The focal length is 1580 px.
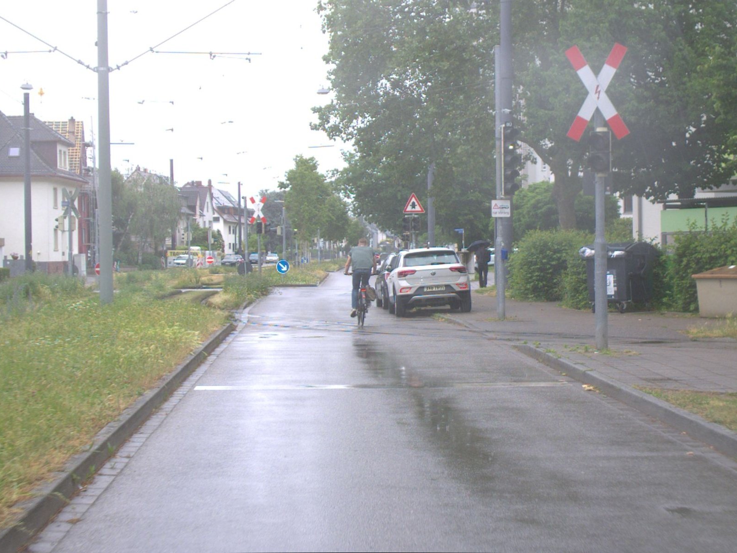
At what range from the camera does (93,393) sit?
47.4ft

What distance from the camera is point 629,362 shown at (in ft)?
61.7

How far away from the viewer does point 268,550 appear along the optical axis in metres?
8.14

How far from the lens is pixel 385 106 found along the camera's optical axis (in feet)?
196

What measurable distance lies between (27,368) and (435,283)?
72.7ft

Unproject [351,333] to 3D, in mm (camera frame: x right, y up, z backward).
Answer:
(-306, -1011, -28073)

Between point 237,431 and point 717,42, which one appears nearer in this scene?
point 237,431

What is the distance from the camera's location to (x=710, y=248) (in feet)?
99.9

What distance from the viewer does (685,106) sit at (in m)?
37.1

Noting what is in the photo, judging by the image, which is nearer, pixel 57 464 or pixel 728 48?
pixel 57 464

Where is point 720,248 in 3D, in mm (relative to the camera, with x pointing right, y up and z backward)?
(6703, 525, -30083)

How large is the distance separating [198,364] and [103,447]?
8.02 metres

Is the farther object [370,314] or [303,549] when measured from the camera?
[370,314]

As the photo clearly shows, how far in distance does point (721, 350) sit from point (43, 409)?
11.8 meters

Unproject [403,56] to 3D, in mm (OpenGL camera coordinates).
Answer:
(1308, 8101, -58665)

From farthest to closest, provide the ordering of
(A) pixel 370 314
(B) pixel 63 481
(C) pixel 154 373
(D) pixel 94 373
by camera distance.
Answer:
(A) pixel 370 314
(C) pixel 154 373
(D) pixel 94 373
(B) pixel 63 481

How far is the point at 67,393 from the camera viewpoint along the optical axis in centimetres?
1376

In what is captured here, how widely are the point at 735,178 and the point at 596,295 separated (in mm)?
4823

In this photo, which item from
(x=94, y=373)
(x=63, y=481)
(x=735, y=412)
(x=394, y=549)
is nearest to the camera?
(x=394, y=549)

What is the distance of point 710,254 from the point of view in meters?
30.3

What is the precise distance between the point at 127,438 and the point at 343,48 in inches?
1879

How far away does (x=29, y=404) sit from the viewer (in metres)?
12.7

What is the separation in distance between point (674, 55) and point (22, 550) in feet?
105
